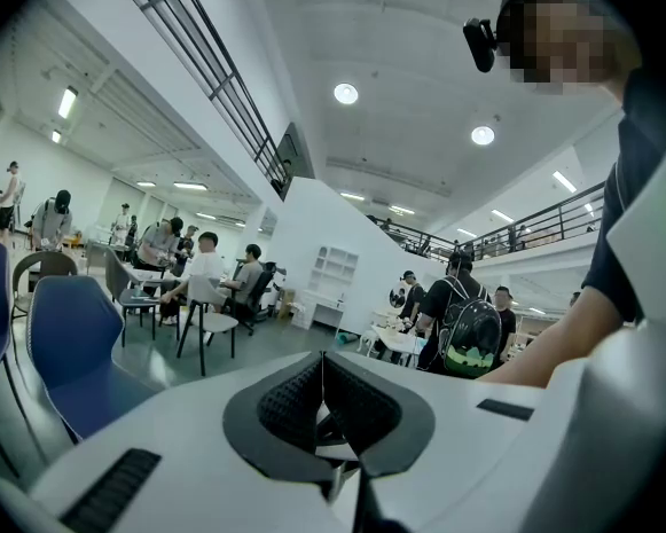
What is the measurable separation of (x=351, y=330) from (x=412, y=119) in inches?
240.83

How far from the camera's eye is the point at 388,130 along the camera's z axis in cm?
457.4

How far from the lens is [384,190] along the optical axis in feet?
25.312

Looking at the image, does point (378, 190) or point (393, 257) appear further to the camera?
point (378, 190)

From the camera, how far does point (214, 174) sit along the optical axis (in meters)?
3.228

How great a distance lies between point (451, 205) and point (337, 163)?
542.0 cm

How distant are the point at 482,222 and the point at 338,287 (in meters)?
7.864

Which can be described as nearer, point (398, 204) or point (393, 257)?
point (393, 257)

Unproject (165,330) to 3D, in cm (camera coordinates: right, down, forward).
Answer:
(-201.5, 77.9, 150.0)

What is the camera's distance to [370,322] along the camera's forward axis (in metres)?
4.307

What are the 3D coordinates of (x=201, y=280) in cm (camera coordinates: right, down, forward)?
(-133.5, 13.7, 148.7)

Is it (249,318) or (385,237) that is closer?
(249,318)

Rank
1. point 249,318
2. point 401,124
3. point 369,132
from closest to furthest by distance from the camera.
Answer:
point 249,318 → point 401,124 → point 369,132

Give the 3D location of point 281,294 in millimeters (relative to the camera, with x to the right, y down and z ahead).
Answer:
(-1170, 628, 3806)

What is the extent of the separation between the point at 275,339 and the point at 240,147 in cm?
333.2

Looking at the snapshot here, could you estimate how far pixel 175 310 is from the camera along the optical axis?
1.606 m

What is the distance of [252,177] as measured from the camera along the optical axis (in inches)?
118.79

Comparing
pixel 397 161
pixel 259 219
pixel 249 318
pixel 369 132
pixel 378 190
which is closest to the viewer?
pixel 249 318

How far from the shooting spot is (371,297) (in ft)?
14.347

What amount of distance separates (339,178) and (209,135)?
685.2 centimetres

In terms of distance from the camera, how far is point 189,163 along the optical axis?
2785 millimetres

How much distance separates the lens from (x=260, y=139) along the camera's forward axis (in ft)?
10.353

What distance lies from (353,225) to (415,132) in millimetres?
3599
